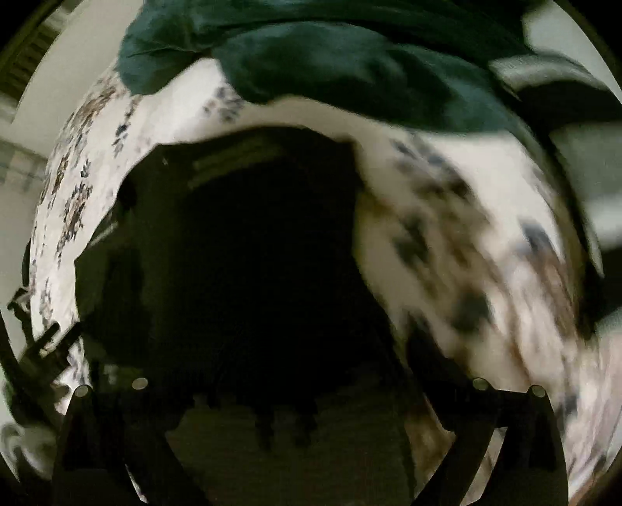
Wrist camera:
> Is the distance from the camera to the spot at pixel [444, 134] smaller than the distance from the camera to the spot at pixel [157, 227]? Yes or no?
yes
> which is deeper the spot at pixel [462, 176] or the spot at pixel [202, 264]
the spot at pixel [202, 264]
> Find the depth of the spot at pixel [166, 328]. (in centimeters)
around 24.7 cm
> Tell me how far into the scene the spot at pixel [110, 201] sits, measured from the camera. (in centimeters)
around 30.9 cm
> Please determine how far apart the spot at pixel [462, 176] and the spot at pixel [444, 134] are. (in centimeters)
around 4.8 cm
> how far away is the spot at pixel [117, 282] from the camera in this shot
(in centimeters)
around 27.8 cm
